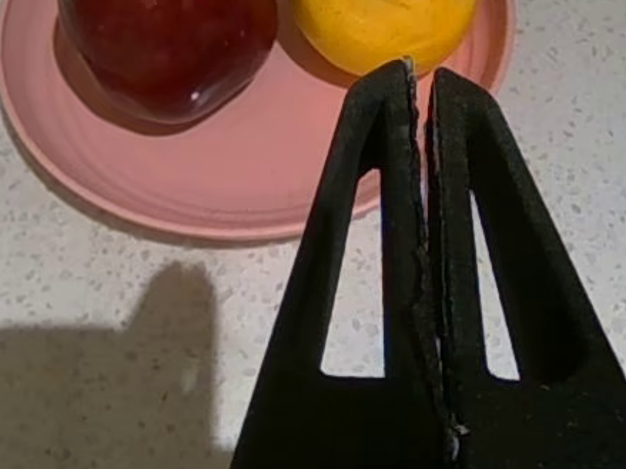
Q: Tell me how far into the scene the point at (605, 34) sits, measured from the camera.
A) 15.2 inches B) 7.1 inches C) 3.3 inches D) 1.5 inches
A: A
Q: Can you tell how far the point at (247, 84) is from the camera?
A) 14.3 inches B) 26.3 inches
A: A
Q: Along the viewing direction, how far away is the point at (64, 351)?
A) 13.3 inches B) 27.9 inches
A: A
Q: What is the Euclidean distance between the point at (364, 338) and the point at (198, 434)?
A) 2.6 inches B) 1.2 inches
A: A
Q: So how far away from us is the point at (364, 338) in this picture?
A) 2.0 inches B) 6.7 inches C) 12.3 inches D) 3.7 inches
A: C
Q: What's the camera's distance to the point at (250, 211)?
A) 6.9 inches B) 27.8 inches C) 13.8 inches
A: C
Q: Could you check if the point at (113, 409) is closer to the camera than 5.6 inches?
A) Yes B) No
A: B
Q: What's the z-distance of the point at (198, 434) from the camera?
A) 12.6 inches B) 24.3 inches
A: A
